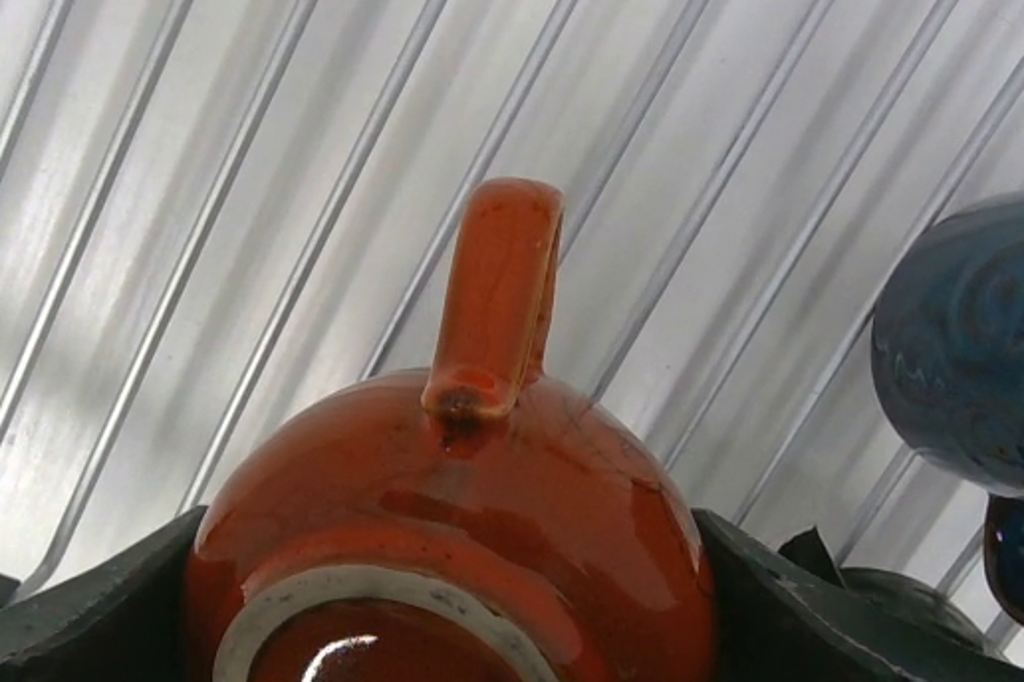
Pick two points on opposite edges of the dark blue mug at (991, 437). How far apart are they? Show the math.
Physical span ≈ 8.1 cm
Endpoints: (991, 201), (991, 587)
Span in pixels = 587 − 201 = 386 px
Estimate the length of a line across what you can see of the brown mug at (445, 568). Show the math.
Physical span ≈ 7.2 cm
Endpoints: (189, 673), (667, 479)
Span in pixels = √((667 − 189)² + (673 − 479)²) = 516 px
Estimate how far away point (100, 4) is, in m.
0.200
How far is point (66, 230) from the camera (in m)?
0.212
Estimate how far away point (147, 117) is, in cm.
20.6
